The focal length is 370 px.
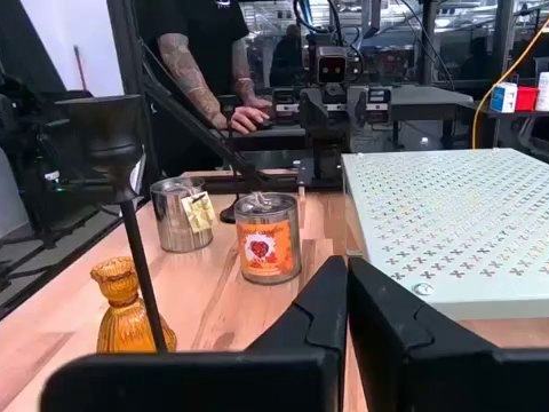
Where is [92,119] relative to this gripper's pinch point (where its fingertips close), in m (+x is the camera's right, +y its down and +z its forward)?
(-0.093, -0.053, 0.045)

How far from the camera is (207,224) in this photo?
1.792ft

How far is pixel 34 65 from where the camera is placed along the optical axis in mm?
2508

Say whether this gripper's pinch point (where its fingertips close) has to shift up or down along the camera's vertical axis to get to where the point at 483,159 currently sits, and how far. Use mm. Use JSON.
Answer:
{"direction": "up", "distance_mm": 71}

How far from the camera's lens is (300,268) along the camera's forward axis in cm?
47.5

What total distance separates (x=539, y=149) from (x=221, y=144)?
10.653 feet

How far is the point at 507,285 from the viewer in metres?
0.175

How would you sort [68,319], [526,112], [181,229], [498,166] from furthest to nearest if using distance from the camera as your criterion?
[526,112]
[181,229]
[68,319]
[498,166]

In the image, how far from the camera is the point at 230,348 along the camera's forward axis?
0.353m

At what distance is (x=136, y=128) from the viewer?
16.5 centimetres

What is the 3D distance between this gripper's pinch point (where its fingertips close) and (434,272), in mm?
108

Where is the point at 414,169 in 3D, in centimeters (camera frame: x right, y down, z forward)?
(14.6, -3.7, 37.2)

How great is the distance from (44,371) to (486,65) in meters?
3.751

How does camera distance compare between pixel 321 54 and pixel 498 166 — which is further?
pixel 321 54

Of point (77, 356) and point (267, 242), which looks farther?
point (267, 242)

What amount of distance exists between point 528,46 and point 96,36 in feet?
11.699

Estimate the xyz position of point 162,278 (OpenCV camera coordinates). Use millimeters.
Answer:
(-139, 92, 487)

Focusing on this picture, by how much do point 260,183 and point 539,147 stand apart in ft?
10.383

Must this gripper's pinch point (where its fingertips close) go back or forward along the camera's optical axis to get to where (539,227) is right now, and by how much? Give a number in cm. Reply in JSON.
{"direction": "forward", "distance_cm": 12.4}

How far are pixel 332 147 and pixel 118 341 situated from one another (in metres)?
0.529

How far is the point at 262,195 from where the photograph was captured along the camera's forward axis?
48.1 cm

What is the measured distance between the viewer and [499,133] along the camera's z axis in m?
2.687

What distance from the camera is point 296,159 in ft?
3.810

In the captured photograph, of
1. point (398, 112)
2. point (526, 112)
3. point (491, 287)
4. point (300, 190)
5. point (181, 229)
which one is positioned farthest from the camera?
point (526, 112)

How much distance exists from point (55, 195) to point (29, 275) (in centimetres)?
39.3

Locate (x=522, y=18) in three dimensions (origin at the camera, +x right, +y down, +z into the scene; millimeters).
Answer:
(1942, -1474, 2703)
